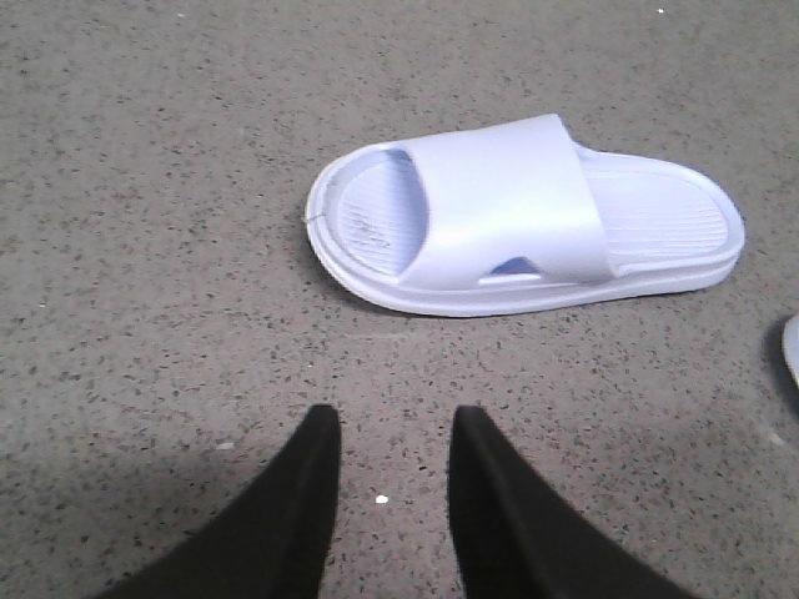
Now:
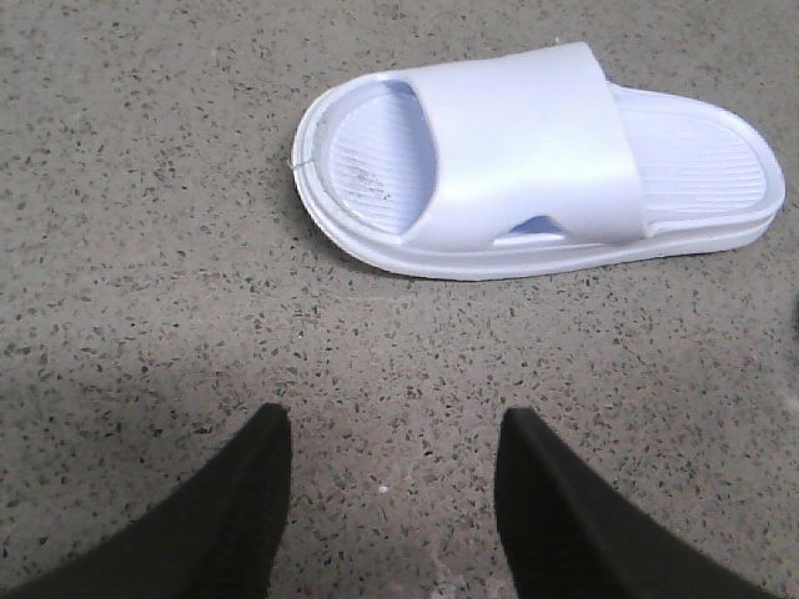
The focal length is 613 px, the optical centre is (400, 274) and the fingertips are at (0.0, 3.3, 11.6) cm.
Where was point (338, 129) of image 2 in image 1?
[345, 190]
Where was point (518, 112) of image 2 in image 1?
[498, 172]
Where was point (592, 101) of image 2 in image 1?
[561, 161]
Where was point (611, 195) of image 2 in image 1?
[578, 238]
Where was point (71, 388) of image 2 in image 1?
[114, 409]
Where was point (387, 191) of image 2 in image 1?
[387, 241]
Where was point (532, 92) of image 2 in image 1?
[510, 155]
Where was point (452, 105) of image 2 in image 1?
[442, 167]
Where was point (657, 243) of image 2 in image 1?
[627, 284]
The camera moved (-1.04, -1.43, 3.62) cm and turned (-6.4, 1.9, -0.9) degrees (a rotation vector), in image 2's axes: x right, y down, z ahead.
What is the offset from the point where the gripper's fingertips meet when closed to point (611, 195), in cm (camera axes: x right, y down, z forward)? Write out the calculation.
Match in image 1: (578, 238)
Lens distortion: small
With the camera's turn undone = (578, 238) rotated by (6.4, -1.9, 0.9) degrees = (559, 172)
Shift in x = 559 - 611 = -52 px
Pixels from centre = 559 - 400 = 159 px
Depth = (focal length × move right - pixels from centre × move ahead) / shift = (613 × (-1.04) - 159 × 3.62) / (-52) = (-637.52 - 575.58) / (-52) = -1213.1 / (-52) = 23.3 cm
Right of the camera = (x - centre x) × depth / focal length = (611 - 400) × 23.3 / 613 = 8.0 cm
Down from the camera = (y - centre y) × depth / focal length = (195 - 274) × 23.3 / 613 = -3.0 cm
From the fingertips = (right, down, depth) - fingertips = (8.0, -3.0, 23.3) - (0.0, 3.3, 11.6) = (8.0, -6.3, 11.7) cm
Between the fingers? no
